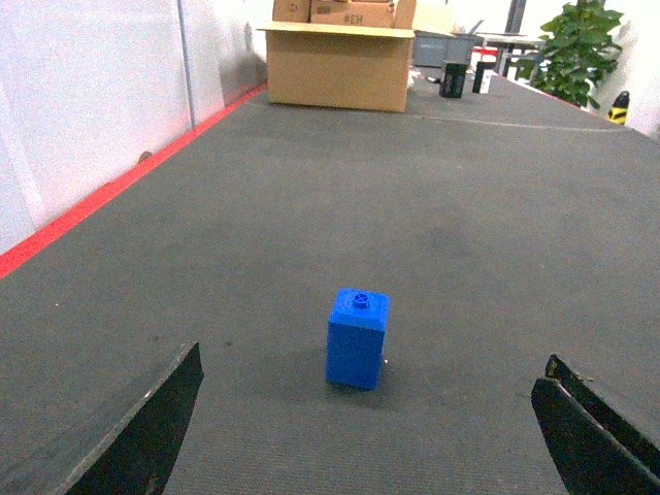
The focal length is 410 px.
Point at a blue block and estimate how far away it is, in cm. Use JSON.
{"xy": [358, 317], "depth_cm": 32.8}
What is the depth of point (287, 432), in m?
0.317
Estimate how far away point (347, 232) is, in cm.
61.1
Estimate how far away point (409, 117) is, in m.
1.324
